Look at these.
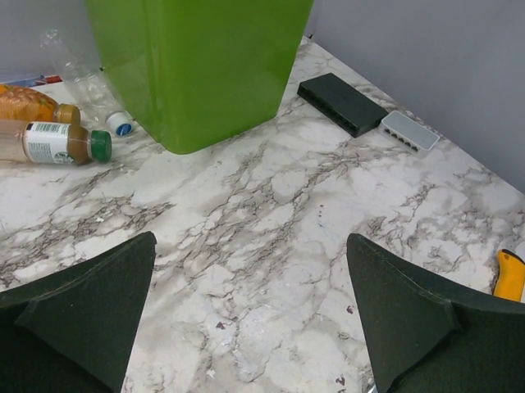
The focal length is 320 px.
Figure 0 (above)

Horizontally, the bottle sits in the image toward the left.
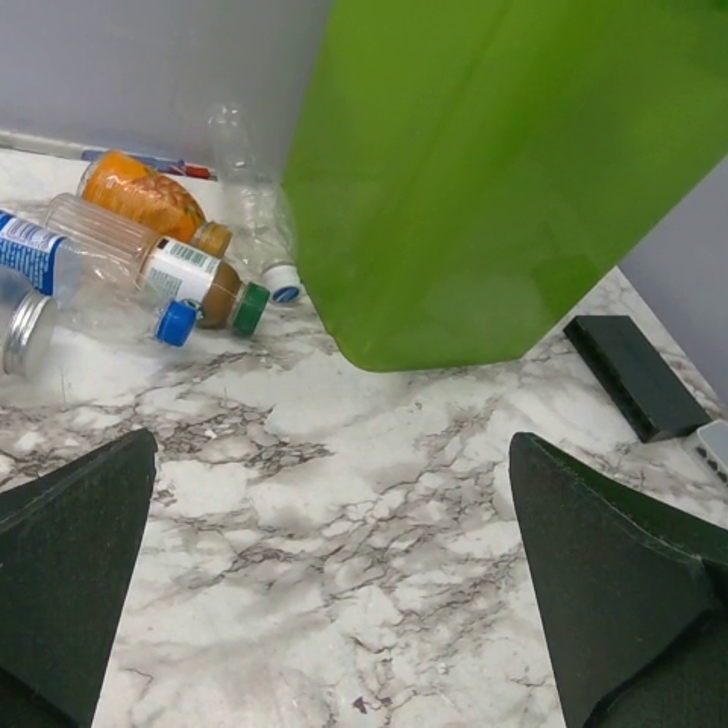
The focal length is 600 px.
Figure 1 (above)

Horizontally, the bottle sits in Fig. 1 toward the left.
